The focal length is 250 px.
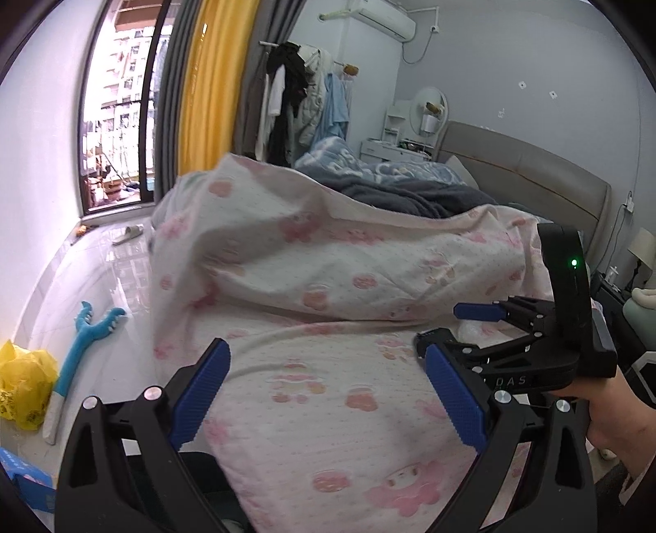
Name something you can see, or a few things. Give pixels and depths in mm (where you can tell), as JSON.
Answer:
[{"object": "pale wall", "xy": [513, 62]}, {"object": "tall window", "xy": [119, 123]}, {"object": "yellow curtain", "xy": [209, 82], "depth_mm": 1231}, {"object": "bed", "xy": [328, 390], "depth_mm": 224}, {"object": "floor", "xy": [94, 267]}]

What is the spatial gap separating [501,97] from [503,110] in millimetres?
134

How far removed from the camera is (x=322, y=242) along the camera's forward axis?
33.8 cm

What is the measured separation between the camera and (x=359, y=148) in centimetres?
236.5

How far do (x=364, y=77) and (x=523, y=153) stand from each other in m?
1.637

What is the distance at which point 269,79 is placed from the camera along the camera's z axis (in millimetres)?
1316

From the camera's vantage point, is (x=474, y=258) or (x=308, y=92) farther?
(x=308, y=92)

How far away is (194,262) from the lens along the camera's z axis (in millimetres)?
266

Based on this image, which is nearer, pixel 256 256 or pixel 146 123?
pixel 256 256

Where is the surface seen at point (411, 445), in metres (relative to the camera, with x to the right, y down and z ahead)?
(0.075, 0.153, 0.176)

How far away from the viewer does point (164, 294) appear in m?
0.273

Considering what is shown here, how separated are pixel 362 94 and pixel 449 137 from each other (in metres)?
0.975

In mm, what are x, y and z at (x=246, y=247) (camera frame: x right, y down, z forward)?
(-97, -29, 295)

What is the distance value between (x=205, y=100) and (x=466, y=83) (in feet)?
7.145

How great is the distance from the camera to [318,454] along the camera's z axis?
0.547 ft

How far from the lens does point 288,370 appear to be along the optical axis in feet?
0.784

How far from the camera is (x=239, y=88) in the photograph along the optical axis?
1.398 meters
